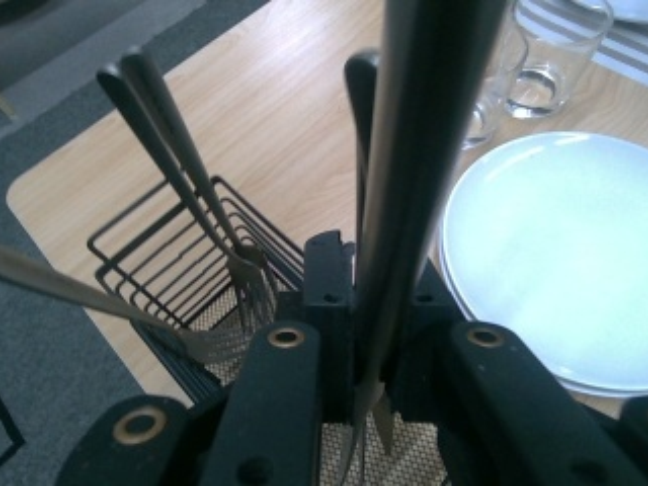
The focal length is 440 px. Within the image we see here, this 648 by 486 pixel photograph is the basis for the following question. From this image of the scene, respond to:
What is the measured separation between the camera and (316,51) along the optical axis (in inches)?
18.43

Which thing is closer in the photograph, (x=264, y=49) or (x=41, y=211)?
(x=41, y=211)

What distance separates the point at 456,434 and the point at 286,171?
1.125ft

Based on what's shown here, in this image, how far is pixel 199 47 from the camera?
4.576ft

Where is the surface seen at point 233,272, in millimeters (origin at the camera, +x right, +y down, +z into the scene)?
(-58, 19, 280)

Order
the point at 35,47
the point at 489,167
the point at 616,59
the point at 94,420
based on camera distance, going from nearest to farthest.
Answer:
the point at 489,167, the point at 616,59, the point at 94,420, the point at 35,47

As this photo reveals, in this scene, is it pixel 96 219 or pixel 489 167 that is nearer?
pixel 489 167

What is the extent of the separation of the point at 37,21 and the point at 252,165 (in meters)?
1.658

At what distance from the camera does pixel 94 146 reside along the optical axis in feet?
1.422

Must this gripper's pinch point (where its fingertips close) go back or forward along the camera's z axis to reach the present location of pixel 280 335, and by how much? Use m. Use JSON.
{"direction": "back", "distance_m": 0.038}

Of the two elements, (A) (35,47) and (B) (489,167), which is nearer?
(B) (489,167)

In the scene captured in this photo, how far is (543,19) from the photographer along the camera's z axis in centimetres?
45.0

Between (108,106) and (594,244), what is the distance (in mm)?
1363

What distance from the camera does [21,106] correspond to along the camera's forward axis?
1345mm

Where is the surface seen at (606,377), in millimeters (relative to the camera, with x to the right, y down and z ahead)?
(174, 83, 272)

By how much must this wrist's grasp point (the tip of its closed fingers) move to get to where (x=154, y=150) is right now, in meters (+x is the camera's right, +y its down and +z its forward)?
(-0.083, -0.049, 0.082)

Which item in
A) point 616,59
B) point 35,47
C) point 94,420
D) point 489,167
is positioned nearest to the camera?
point 489,167

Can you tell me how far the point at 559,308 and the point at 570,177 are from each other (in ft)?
0.373

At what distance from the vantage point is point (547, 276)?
0.322m

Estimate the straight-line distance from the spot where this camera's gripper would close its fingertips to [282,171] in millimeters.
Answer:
297

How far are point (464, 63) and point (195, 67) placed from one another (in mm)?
494

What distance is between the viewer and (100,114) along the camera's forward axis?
1.298m

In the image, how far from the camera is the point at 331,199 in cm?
37.9

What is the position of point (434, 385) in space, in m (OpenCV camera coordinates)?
(0.020, 0.026, 0.082)

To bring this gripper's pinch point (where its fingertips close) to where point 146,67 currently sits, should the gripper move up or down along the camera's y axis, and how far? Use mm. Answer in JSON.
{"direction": "up", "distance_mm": 78}

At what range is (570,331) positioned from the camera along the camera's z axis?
0.987 ft

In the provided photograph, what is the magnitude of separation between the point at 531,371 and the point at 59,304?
1.167 metres
